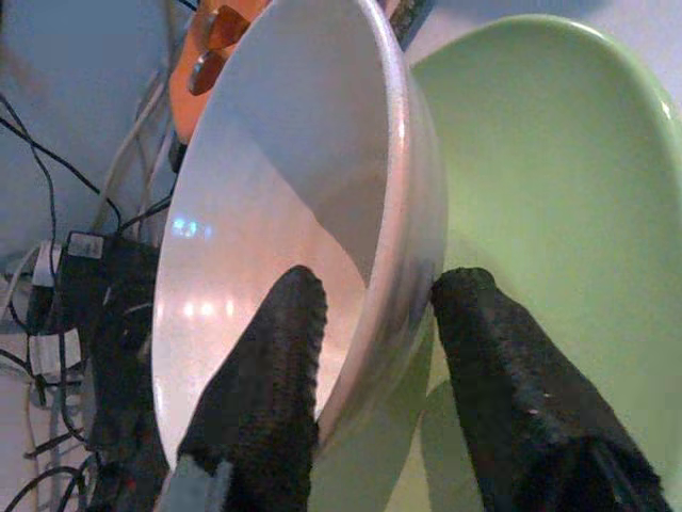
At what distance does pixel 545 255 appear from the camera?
0.119 m

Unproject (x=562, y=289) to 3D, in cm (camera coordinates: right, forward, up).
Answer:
(5.8, 11.3, -0.7)

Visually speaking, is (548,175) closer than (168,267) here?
Yes

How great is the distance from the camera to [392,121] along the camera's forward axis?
0.076 metres

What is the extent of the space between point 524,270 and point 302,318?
0.251 feet

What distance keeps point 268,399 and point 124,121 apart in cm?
48.7

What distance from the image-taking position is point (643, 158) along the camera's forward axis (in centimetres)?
9.5

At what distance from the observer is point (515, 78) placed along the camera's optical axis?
0.130 m

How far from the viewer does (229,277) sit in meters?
0.194

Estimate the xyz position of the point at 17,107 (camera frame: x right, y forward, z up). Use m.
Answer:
(-0.315, 0.418, 0.153)

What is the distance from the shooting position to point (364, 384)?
7.8 centimetres

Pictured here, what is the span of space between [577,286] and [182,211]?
16.2cm

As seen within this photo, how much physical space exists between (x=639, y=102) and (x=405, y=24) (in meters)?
0.136

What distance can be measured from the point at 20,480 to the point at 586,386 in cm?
61.2

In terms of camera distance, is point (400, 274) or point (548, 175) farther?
point (548, 175)

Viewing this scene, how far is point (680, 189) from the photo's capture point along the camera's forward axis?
0.086 m

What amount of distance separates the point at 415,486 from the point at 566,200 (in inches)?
3.48

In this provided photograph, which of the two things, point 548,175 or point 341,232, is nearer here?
point 548,175

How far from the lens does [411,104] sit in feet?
0.265

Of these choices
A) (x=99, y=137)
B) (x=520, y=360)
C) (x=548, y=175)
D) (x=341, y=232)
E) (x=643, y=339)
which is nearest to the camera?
(x=520, y=360)

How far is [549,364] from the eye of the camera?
0.211 ft

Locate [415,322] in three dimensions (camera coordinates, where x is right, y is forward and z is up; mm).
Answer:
(16, 93, -13)

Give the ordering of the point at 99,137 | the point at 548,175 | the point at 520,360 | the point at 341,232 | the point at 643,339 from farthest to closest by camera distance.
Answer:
the point at 99,137, the point at 341,232, the point at 548,175, the point at 643,339, the point at 520,360
